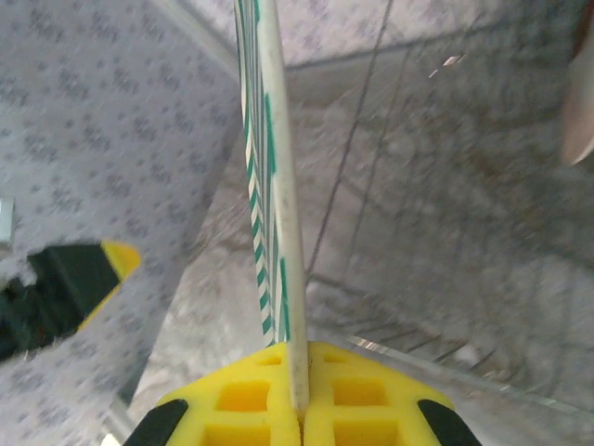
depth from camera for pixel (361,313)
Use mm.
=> Around 460mm
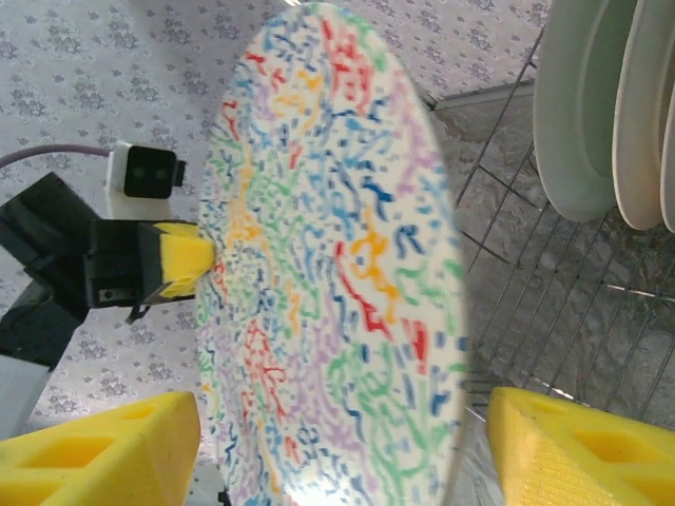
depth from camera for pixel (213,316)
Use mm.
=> Around 283mm
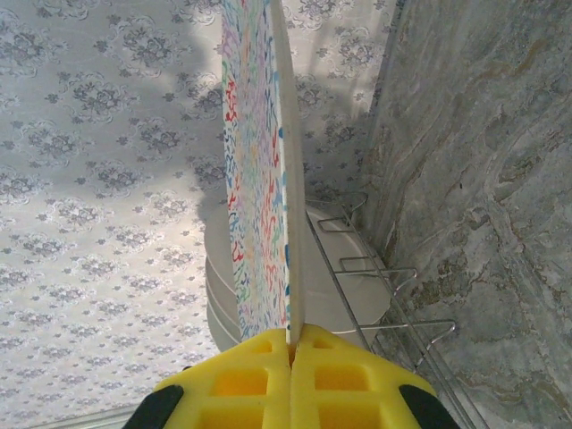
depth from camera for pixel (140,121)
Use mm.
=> Around 445mm
